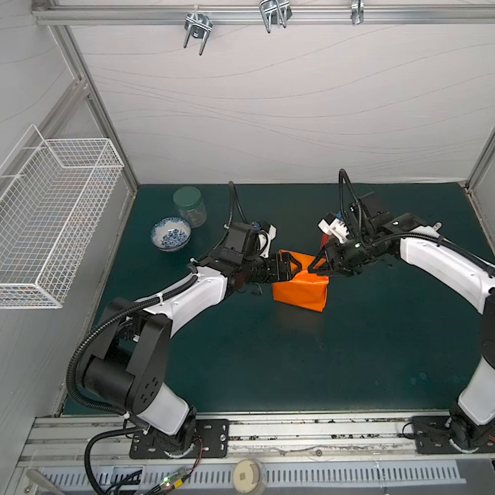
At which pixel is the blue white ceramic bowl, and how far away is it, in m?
(170, 234), 1.095 m
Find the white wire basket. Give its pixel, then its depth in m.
(12, 245), 0.682 m
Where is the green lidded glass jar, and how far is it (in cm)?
(188, 201), 105.6 cm
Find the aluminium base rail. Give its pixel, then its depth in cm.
(46, 437), 76.4 cm
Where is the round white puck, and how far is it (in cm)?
(246, 473), 62.0 cm
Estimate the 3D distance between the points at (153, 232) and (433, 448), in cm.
88.4
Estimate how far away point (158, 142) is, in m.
1.125
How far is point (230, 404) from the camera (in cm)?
78.4
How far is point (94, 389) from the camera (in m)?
0.461
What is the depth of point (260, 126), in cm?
110.0
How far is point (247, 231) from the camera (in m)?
0.720
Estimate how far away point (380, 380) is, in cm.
83.6
